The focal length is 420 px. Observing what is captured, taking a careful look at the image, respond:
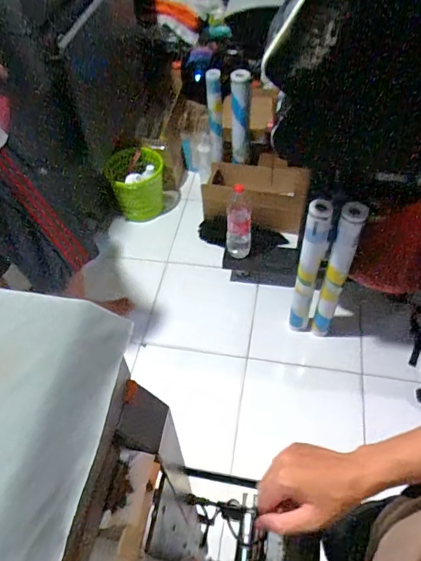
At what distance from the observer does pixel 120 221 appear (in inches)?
71.44

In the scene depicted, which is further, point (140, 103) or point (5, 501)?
point (140, 103)

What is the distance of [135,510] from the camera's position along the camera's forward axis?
36.9 cm

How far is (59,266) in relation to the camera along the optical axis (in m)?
1.221

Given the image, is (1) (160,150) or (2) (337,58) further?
(1) (160,150)

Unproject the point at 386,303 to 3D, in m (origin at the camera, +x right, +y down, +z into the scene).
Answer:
(0.625, 0.080, 1.496)

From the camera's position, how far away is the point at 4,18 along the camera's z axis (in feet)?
3.733

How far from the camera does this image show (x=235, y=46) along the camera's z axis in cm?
168.4

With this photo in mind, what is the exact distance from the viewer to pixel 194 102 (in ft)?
6.195

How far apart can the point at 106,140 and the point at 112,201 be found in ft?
0.808

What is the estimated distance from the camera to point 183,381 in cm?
153.8

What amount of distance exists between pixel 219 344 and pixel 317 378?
0.364 metres

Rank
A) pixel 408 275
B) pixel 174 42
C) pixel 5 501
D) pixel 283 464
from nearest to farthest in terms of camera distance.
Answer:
pixel 5 501 < pixel 283 464 < pixel 408 275 < pixel 174 42

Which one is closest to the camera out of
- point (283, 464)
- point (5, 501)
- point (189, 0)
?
point (5, 501)

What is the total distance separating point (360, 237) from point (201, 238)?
81.9 centimetres

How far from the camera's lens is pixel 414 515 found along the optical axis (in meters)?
0.468

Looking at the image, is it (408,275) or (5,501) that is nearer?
(5,501)

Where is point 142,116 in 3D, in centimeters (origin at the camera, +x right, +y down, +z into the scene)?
(-28.4, -68.4, 175.7)

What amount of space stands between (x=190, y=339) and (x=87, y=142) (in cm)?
82.5

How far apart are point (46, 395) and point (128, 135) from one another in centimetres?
158.8

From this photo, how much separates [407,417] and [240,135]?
3.804 feet

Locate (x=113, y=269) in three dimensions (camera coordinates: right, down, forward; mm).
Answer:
(-382, -44, 1656)

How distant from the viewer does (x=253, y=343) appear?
1.515 meters
